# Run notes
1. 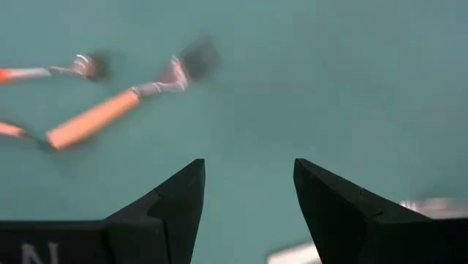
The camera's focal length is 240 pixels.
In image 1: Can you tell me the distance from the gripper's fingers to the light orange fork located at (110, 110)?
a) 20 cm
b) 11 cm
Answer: a
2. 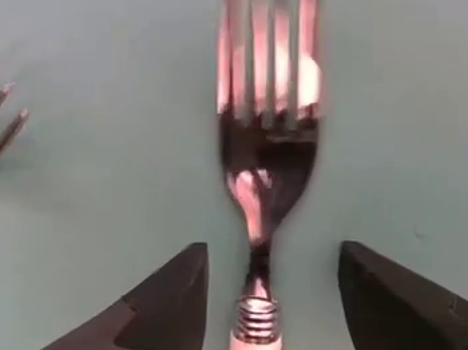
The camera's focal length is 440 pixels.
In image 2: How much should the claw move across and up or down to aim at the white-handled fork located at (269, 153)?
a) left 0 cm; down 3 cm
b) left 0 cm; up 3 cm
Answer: b
